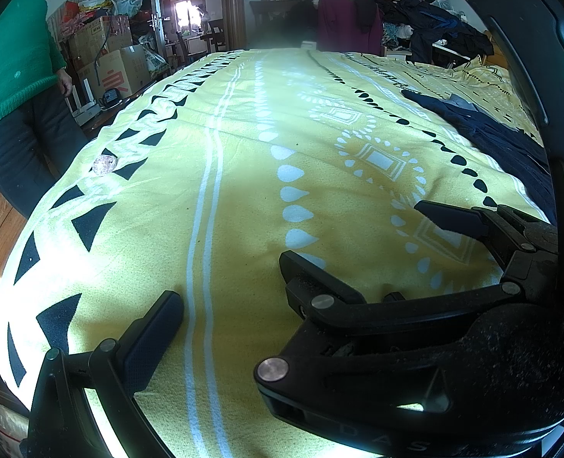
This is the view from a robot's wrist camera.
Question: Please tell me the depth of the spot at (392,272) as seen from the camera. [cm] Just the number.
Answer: 31.2

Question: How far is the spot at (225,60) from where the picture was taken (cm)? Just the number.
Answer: 168.5

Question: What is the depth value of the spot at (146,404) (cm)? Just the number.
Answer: 17.7

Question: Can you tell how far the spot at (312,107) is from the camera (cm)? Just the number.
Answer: 73.4

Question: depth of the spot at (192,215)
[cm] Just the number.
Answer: 37.7

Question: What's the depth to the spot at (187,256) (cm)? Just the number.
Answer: 33.0

